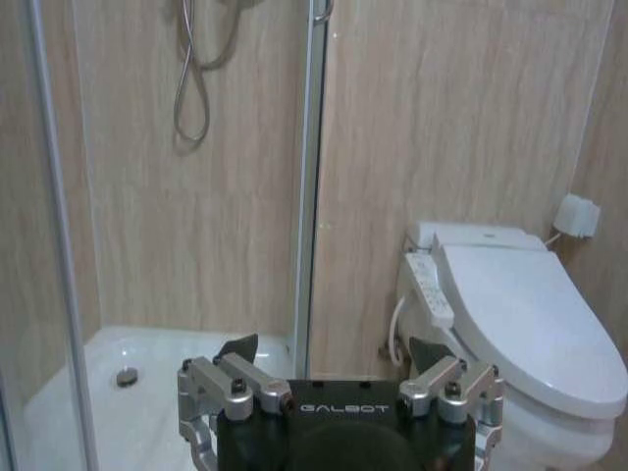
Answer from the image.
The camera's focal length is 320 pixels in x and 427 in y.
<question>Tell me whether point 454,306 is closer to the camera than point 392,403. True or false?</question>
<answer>False</answer>
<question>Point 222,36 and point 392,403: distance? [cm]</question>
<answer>126.3</answer>
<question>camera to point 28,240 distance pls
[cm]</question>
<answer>100.6</answer>
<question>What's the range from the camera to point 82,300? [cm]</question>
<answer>124.3</answer>
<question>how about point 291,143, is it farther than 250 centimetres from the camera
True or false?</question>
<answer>False</answer>
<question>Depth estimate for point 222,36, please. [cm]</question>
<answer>118.2</answer>
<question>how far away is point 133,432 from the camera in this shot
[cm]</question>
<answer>103.3</answer>
